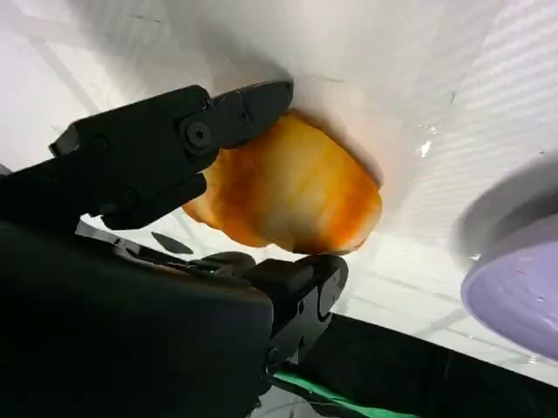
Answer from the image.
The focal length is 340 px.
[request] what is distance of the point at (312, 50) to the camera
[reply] 11.0cm
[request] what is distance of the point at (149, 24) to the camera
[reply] 13.1cm
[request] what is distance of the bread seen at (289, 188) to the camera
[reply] 12.4cm
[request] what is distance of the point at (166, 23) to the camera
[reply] 12.7cm
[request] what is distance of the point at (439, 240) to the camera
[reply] 17.8cm
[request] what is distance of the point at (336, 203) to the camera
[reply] 12.4cm
